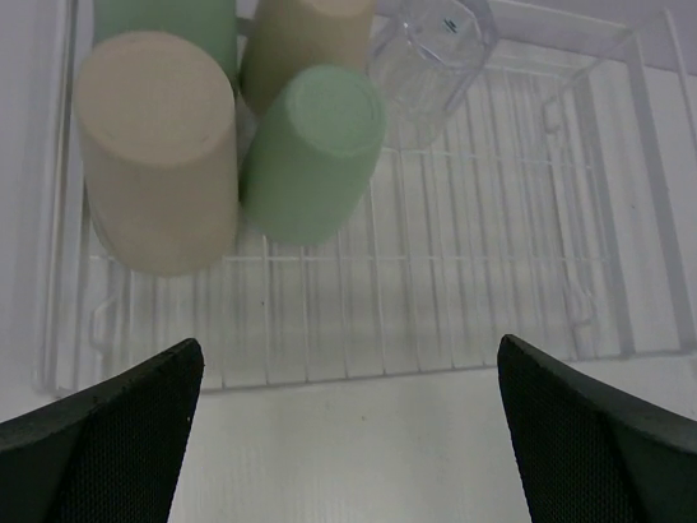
Q: lateral offset of the mint green cup near x=311, y=158 from the end effector's fingertips. Measure in inches.
Left: 0.7 inches.

What's the left-right separation from the fingertips to the rack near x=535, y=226? Measure in inches.
Right: 6.8 inches.

If we only count the gripper's forward direction, how far is the rack from the fingertips? Measure in inches.
10.0 inches.

Is the beige cup near x=153, y=95 right of the gripper or left of it?
Left.

Tell me whether the jaws would still fall short of the mint green cup near x=311, y=158 once pushed 3 inches along their axis. True or false?
True.

Question for the scene: gripper goes 9 inches ahead in its facing direction — is the beige cup near x=153, y=95 still beyond it? True or false?
False.

